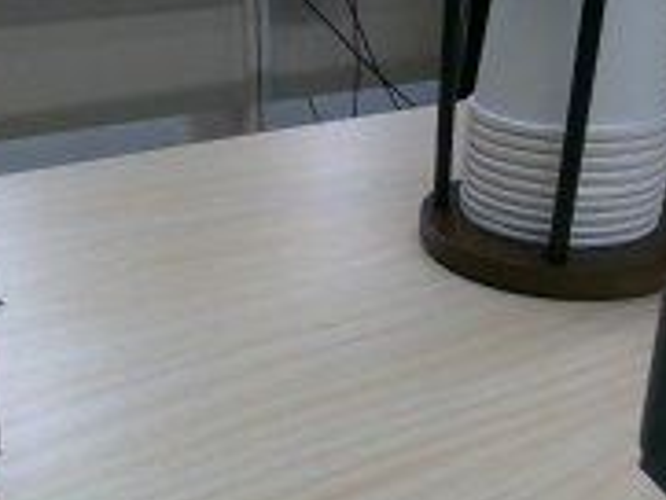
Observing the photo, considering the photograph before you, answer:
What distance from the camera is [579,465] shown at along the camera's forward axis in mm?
206

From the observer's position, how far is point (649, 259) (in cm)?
29.2

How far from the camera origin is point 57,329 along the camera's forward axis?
0.264 m

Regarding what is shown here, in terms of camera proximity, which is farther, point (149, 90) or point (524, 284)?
point (149, 90)

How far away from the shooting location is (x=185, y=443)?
0.689 feet

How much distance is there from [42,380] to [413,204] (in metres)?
0.195

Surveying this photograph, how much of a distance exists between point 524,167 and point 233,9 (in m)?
1.406

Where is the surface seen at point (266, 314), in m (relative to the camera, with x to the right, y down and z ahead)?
(-0.023, 0.022, 0.275)

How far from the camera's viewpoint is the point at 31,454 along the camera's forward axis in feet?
0.669

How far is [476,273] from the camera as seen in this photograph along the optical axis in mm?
297

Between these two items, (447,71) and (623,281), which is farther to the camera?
(447,71)

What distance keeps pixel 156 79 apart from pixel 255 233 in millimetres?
1313

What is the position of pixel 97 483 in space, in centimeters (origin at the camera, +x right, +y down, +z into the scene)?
(-5.9, 5.8, 19.4)

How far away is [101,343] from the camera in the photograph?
255 mm

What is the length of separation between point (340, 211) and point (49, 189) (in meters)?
0.149

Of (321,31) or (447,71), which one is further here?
(321,31)

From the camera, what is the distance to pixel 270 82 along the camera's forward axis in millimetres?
1709

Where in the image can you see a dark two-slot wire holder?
(564,251)
